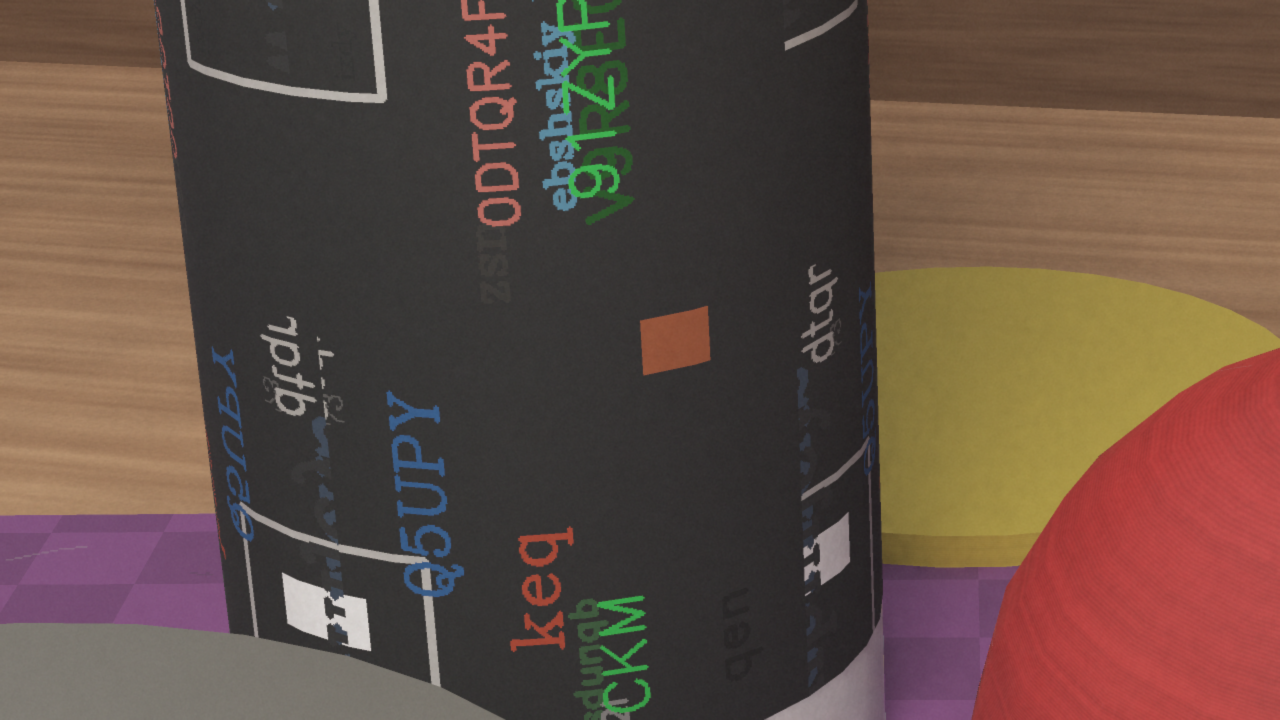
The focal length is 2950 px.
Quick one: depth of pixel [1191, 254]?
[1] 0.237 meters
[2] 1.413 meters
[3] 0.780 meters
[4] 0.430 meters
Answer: 4
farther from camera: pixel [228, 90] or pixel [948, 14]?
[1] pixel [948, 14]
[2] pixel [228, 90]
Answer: 1
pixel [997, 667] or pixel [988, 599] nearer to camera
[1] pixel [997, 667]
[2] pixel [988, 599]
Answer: 1
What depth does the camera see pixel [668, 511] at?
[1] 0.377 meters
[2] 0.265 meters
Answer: 2
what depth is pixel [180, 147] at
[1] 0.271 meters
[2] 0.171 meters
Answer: 1
